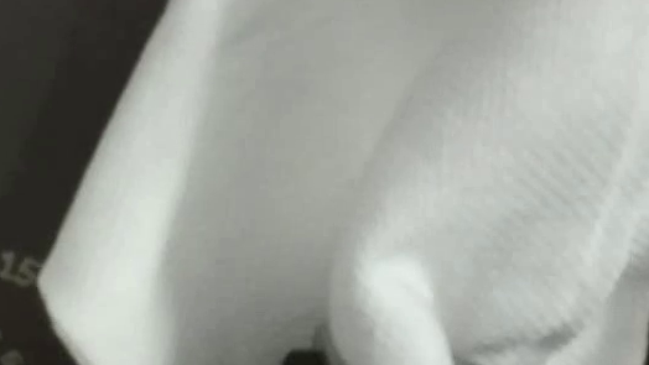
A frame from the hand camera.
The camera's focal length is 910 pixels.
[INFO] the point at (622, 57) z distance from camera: 14.0 cm
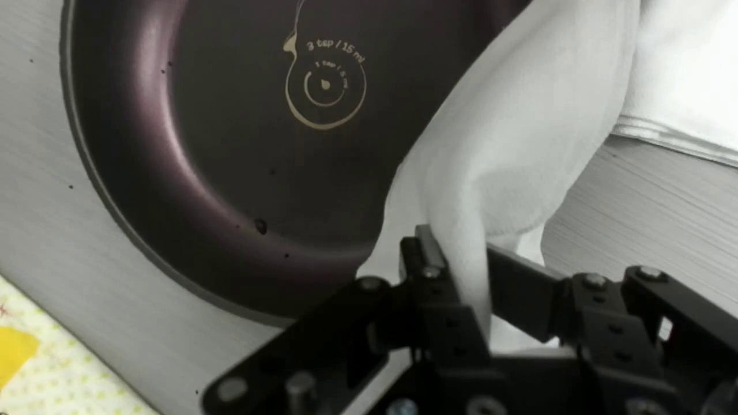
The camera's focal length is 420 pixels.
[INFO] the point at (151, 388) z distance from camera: 34.9 cm
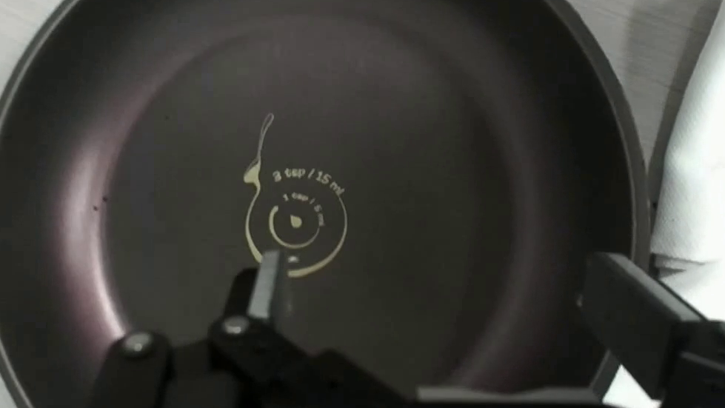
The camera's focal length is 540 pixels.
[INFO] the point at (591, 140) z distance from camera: 25.2 cm
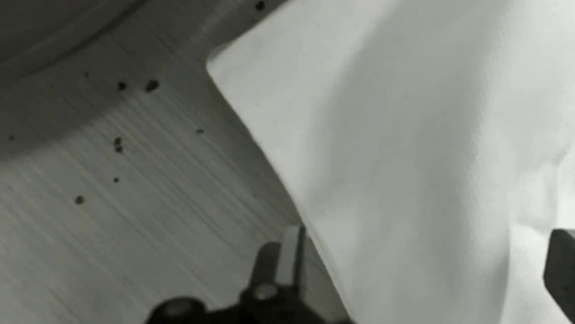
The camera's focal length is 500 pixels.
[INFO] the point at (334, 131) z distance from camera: 20.1 cm
